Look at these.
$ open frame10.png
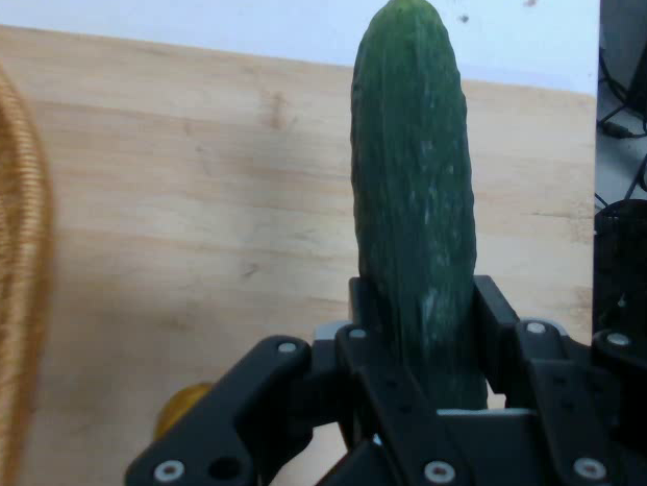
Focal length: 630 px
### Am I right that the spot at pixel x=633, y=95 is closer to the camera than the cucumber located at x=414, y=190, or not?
no

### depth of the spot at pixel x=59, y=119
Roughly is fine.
14 inches

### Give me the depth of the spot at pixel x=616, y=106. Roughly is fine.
51 inches

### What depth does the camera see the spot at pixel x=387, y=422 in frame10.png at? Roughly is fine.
4 inches

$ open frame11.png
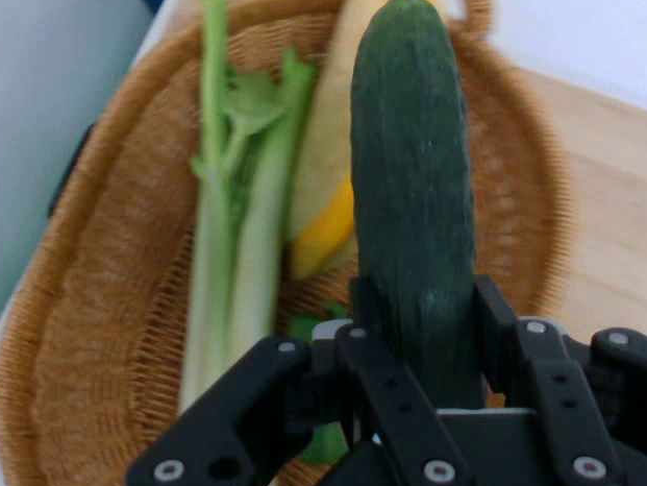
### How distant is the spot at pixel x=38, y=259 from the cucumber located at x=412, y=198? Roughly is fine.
11 inches

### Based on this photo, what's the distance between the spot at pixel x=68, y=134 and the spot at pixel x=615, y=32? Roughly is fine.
18 inches

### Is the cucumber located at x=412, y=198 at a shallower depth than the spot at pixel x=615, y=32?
yes

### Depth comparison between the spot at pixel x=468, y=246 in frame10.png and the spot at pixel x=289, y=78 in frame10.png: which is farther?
the spot at pixel x=289, y=78 in frame10.png

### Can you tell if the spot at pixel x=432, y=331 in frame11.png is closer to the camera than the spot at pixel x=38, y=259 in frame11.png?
yes

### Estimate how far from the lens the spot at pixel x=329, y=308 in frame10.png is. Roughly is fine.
14 inches

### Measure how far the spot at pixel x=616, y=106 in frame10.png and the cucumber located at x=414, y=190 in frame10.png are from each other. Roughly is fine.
51 inches

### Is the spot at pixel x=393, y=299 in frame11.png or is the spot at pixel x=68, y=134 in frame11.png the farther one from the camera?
the spot at pixel x=68, y=134 in frame11.png

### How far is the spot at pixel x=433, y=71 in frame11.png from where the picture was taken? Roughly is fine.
7 inches

